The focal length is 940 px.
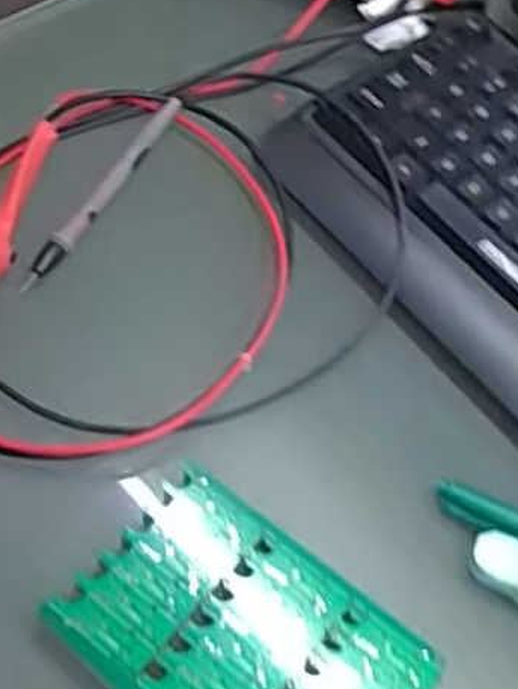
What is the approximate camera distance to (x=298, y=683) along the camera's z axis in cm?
34.9

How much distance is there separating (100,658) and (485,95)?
35.2 centimetres

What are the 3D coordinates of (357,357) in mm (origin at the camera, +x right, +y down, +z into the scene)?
(46, 6, 447)

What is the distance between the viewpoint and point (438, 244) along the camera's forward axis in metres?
0.465

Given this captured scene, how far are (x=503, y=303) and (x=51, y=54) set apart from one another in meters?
0.312

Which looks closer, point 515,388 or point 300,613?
point 300,613

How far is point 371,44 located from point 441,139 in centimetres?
11.2

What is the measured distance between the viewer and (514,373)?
17.36 inches

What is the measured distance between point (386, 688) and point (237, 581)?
6.9cm

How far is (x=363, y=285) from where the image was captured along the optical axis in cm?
46.5

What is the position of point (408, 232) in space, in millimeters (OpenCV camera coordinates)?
(73, -55, 470)

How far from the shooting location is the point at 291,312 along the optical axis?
457 mm

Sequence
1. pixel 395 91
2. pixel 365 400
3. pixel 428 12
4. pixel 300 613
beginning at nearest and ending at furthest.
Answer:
pixel 300 613 < pixel 365 400 < pixel 395 91 < pixel 428 12

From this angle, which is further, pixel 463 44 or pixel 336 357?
pixel 463 44

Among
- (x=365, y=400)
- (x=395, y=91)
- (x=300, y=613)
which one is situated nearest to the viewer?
(x=300, y=613)

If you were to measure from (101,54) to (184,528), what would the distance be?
336 millimetres

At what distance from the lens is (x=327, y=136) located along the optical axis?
49.8 cm

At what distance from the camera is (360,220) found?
475mm

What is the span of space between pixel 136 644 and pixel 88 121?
0.939ft

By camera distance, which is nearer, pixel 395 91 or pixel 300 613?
pixel 300 613

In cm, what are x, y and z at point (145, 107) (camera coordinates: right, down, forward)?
(-6.3, -13.0, 51.8)

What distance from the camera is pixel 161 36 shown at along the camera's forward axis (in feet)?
1.952

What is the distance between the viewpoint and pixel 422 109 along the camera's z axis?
50.4cm
